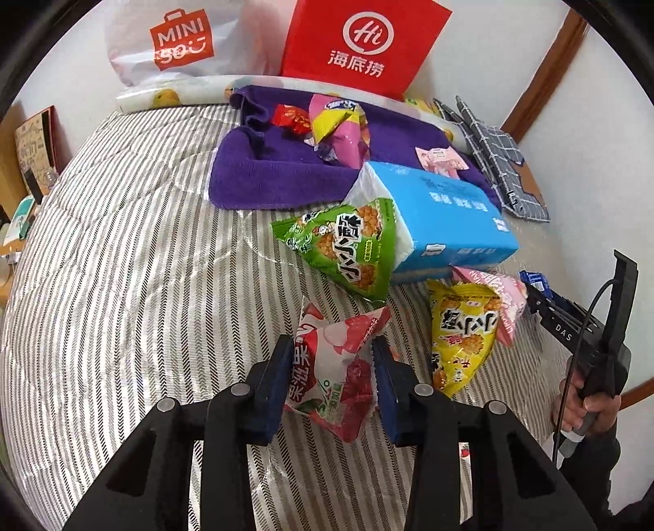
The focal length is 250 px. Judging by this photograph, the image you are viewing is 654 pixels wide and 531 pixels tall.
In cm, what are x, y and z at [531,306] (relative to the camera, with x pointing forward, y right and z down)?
(22.3, 23.0, 3.3)

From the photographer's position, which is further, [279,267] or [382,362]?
[279,267]

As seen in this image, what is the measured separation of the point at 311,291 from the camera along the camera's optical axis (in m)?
0.170

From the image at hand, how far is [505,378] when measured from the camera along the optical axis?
18.1cm

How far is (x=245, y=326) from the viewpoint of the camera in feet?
0.470

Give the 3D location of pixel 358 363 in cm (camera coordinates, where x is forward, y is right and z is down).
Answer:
(11.2, 1.2, 4.0)

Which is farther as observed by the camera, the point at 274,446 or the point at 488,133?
the point at 488,133

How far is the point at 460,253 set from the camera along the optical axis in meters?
0.170

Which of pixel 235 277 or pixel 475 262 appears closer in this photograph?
pixel 235 277

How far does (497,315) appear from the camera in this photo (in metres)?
0.133

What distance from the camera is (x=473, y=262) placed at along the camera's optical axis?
195 millimetres

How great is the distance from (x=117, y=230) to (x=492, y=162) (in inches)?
22.07

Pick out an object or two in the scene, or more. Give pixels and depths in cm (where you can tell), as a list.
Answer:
- green snack bag (348,249): 15.4 cm
- white plastic bag (172,41)
- yellow snack bag (462,335): 14.8 cm
- blue tissue pack (442,217): 16.4 cm

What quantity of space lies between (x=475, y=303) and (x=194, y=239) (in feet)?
0.654

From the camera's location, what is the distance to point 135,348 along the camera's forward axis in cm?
11.2

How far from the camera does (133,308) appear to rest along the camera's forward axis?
4.85 inches

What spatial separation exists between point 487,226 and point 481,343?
10.5 cm

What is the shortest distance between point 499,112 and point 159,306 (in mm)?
905
